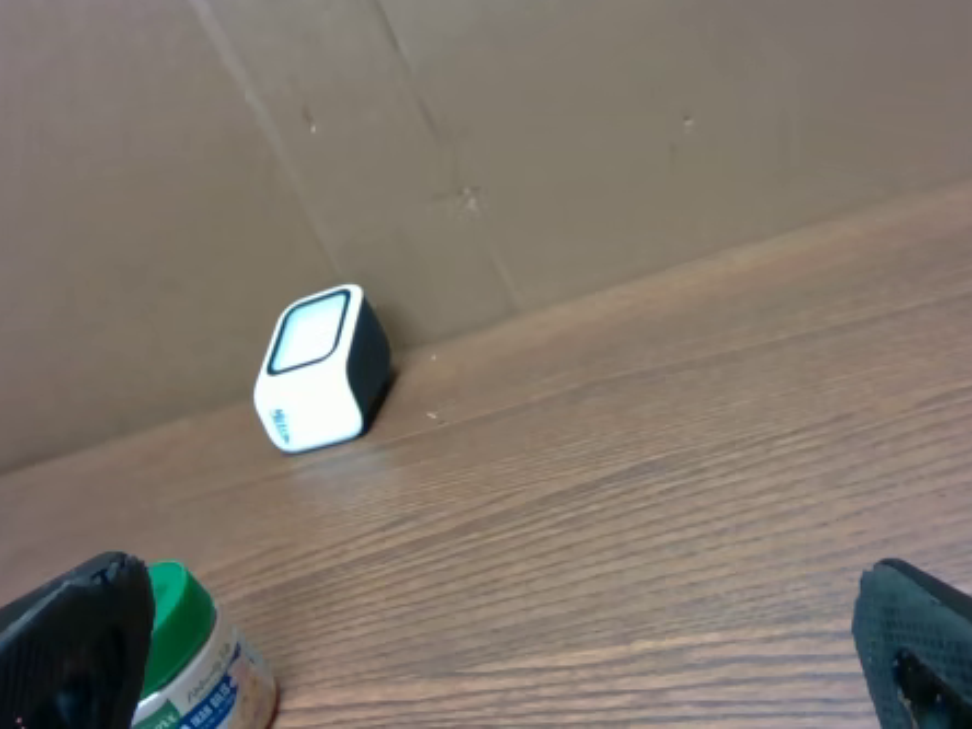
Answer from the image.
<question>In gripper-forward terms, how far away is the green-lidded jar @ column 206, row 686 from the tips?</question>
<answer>~145 millimetres</answer>
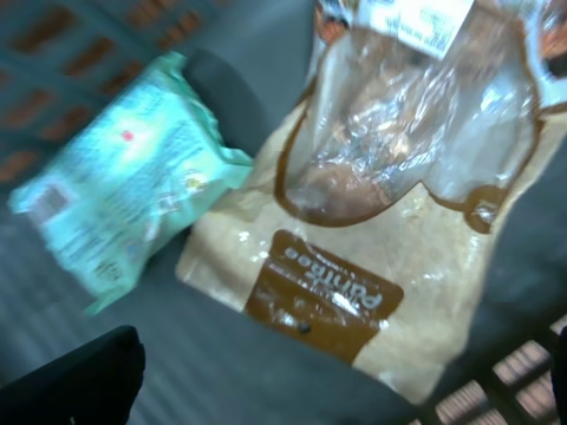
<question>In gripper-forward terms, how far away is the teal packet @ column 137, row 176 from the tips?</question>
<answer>~103 millimetres</answer>
